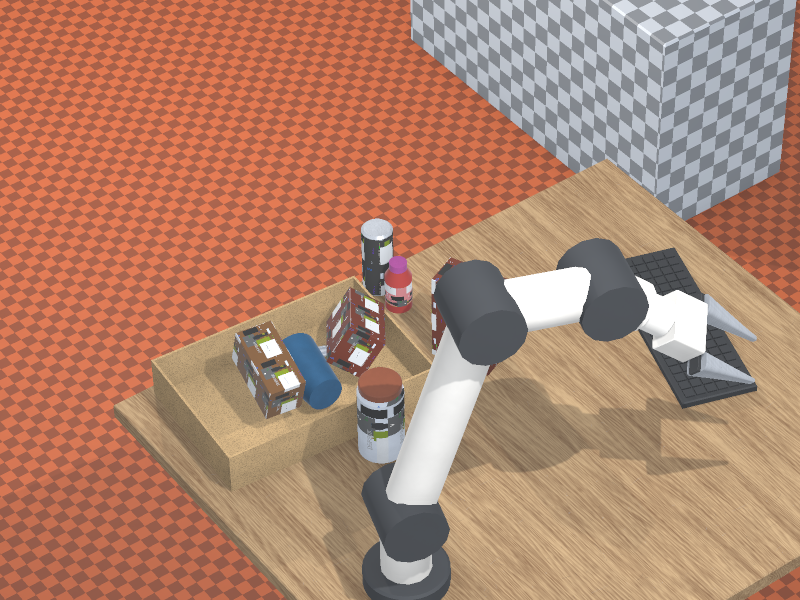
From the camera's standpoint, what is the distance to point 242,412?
4.610 metres

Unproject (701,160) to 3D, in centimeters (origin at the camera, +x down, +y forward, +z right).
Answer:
(-28.5, 584.3, 61.6)

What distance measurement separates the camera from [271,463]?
14.749 ft

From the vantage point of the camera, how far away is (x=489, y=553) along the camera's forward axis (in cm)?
438.1

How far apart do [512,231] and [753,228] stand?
1120 mm

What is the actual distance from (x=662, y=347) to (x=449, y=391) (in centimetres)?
33.6

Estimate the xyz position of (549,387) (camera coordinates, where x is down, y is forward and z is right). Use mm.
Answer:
(142, 4646, 243)

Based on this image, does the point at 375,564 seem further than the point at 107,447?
No

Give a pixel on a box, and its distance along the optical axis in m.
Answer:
(268, 369), 4.511 m

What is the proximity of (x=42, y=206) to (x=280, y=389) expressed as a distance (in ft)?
5.381

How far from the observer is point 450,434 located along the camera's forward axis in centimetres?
410.2

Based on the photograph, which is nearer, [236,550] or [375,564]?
[375,564]

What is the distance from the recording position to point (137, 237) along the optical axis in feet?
19.422

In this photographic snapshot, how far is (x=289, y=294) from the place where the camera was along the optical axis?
5.784 meters

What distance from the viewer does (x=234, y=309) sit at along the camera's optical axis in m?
5.754

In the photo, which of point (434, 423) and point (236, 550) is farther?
point (236, 550)

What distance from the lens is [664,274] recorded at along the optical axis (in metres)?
4.819

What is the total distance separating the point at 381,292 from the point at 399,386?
0.395 meters

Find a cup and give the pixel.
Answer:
(313,371)
